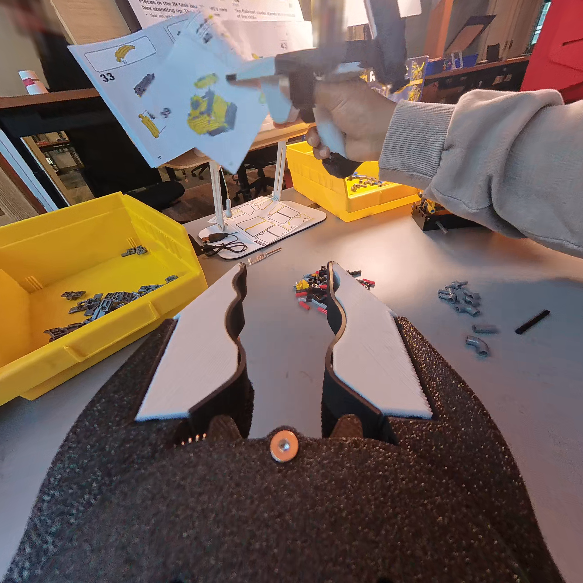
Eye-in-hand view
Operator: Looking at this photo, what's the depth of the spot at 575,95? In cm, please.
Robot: 69.7 centimeters.
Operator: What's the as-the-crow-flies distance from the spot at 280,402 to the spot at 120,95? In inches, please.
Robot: 14.2 inches.
